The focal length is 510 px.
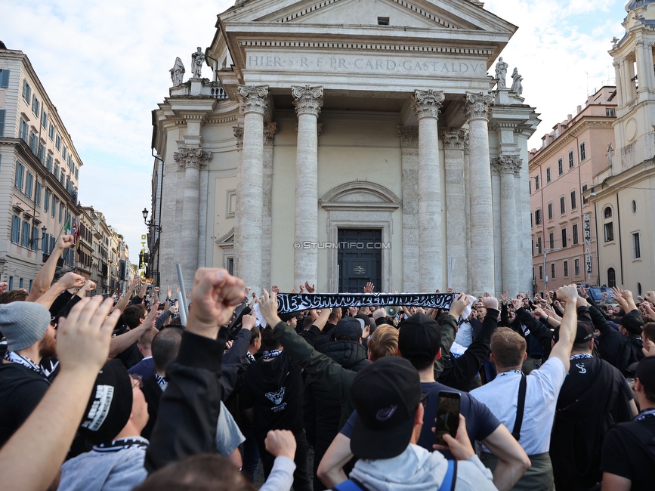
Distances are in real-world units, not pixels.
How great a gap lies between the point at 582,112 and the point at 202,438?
172 ft

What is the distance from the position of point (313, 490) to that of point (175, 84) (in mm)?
25000

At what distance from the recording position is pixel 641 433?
112 inches

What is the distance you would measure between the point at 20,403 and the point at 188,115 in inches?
942

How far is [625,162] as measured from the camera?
126 ft

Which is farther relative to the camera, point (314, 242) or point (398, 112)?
point (398, 112)

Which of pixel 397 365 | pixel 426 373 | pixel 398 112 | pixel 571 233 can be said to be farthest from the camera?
pixel 571 233

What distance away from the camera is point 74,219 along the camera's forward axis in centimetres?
5620

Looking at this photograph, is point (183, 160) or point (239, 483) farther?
point (183, 160)

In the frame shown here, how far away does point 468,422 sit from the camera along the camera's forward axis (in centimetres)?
274

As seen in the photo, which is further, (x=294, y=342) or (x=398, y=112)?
(x=398, y=112)

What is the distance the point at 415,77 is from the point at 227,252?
37.3ft

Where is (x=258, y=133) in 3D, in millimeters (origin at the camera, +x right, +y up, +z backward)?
(-2624, 4297, -19450)

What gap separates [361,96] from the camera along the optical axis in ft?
66.3

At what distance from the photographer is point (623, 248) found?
126 feet

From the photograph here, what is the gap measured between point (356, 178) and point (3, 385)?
20.4 m

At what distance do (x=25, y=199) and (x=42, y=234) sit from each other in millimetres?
5329

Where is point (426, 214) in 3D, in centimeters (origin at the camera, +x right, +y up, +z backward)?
(378, 120, -1917)

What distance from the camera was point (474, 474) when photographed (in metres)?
2.17

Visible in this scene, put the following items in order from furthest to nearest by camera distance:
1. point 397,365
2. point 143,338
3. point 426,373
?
1. point 143,338
2. point 426,373
3. point 397,365

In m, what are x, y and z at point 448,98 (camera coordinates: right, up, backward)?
(4.86, 5.90, -20.16)

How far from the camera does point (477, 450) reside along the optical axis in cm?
364

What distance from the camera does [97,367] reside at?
5.82 ft
